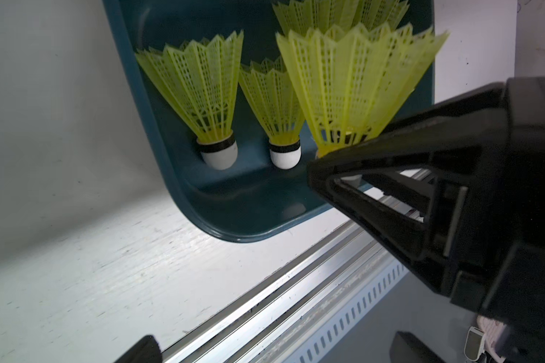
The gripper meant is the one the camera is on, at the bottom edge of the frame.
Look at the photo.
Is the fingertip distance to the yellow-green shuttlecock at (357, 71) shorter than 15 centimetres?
Yes

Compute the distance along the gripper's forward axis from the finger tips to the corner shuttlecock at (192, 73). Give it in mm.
86 millimetres

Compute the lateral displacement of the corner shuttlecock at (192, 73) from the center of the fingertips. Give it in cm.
Left by 4.7 centimetres

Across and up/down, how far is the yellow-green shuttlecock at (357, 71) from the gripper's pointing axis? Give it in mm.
Right by 34 millimetres / up by 89 millimetres

